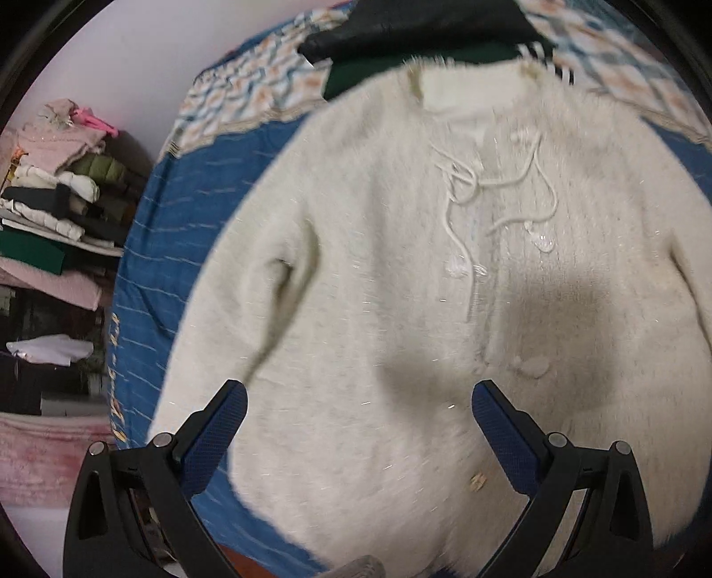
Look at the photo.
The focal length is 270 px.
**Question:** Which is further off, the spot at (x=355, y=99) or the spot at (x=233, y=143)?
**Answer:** spot at (x=233, y=143)

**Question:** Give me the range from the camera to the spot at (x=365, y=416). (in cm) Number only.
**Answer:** 21.7

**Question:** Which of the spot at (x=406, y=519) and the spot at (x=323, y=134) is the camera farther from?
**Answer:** spot at (x=323, y=134)

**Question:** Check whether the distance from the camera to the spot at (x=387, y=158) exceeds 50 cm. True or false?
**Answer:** false

